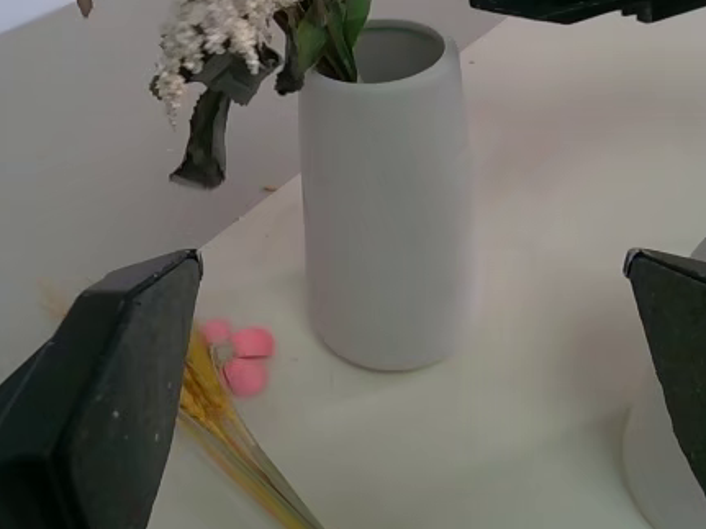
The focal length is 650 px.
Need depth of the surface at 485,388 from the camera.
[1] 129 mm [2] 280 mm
[2]
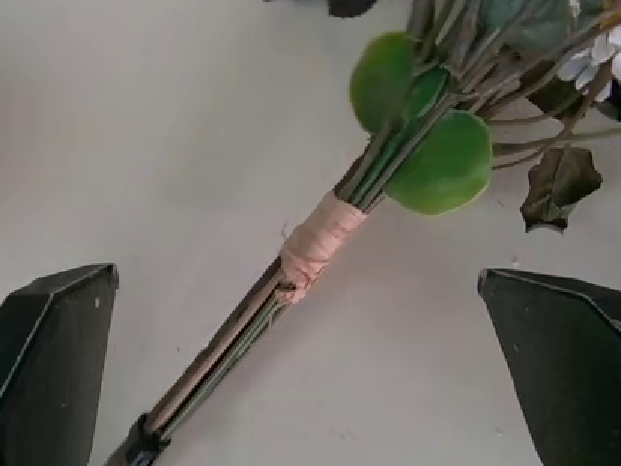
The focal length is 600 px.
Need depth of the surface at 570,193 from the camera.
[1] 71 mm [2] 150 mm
[2]
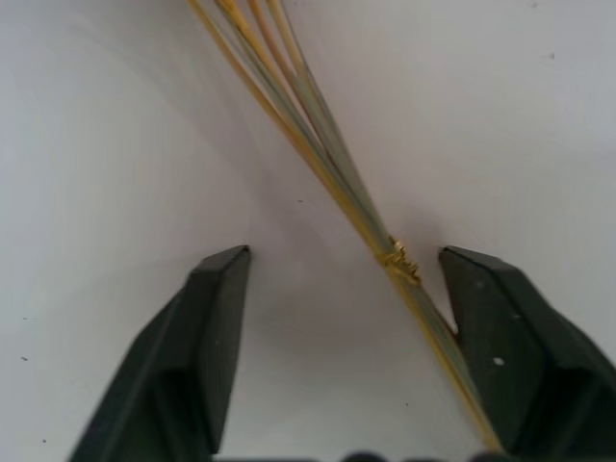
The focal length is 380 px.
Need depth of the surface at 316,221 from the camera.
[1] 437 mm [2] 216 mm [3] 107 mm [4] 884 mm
[3]
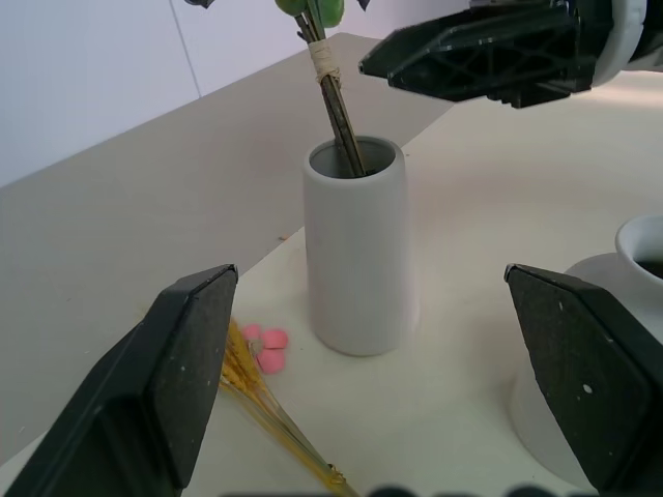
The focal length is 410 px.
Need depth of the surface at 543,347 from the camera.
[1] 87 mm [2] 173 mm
[1]
